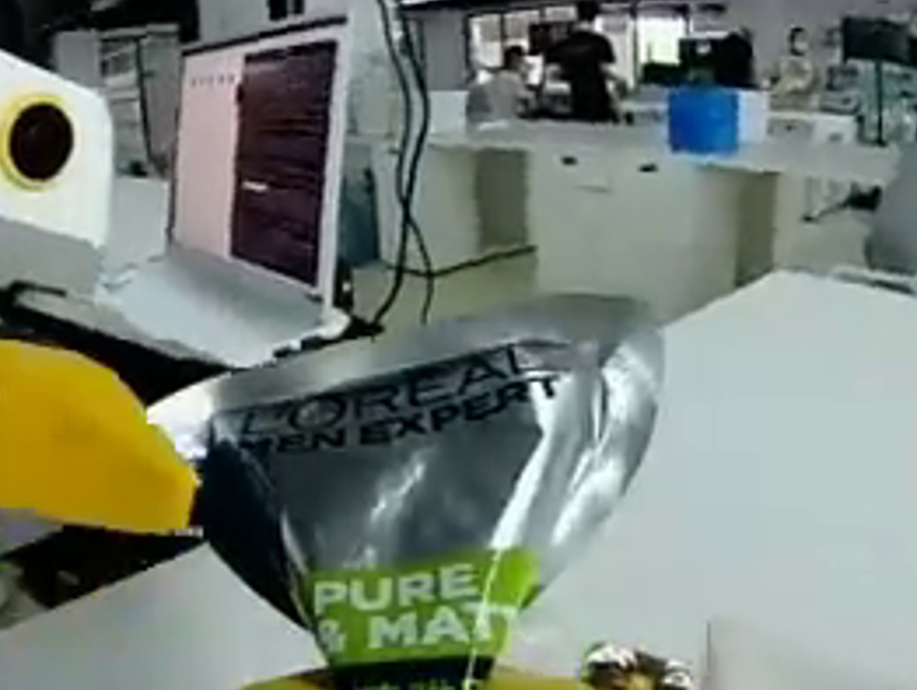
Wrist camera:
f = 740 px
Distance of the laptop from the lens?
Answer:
653 mm.
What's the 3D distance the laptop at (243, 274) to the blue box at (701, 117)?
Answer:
2384 mm.
